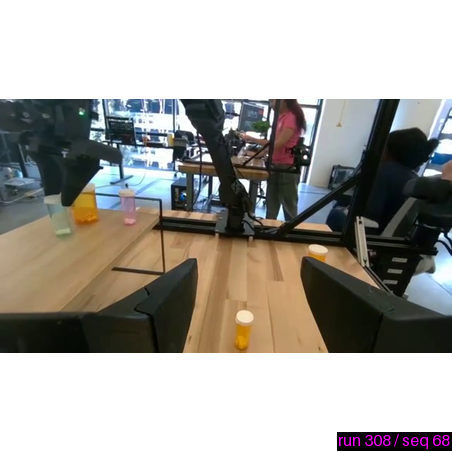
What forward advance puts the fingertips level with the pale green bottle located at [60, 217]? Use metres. 0.237
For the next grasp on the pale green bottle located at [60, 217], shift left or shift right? left
